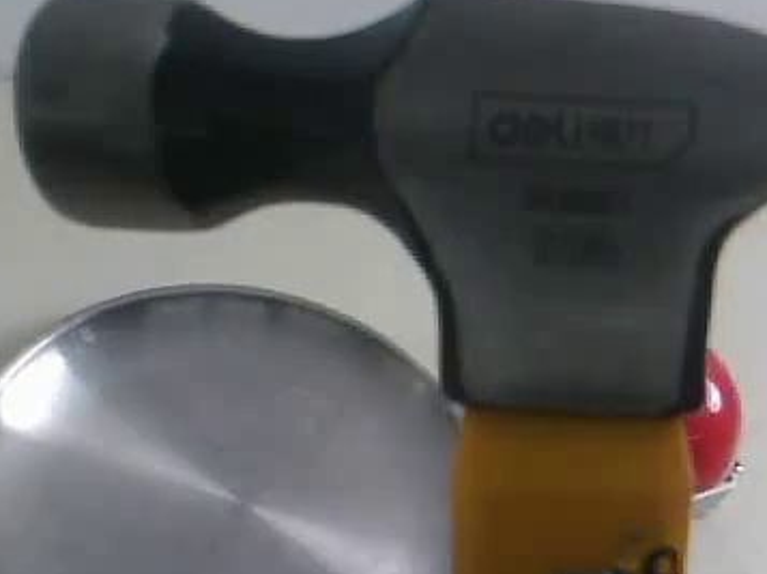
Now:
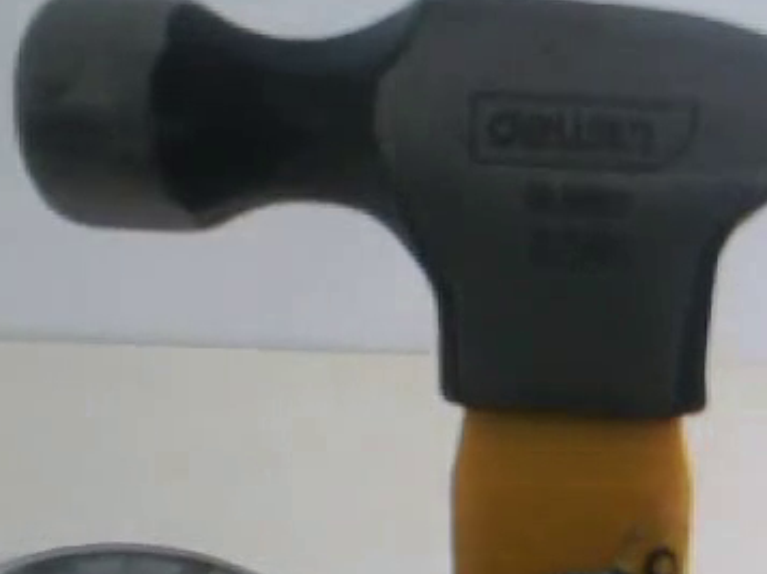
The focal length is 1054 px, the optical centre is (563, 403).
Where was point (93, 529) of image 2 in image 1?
[167, 272]
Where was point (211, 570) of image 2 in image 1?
[288, 308]
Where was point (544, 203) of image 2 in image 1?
moved
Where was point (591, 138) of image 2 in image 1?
moved
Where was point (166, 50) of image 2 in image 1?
on the gripper
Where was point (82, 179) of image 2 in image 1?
on the gripper
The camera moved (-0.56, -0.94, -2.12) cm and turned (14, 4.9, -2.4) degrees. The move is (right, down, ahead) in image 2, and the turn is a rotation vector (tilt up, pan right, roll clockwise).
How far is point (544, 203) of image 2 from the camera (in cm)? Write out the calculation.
In image 1: it moved, so can't triangulate
Estimated depth ≈ 8.7 cm
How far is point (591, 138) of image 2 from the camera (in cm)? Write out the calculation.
In image 1: it moved, so can't triangulate
Estimated depth ≈ 8.6 cm
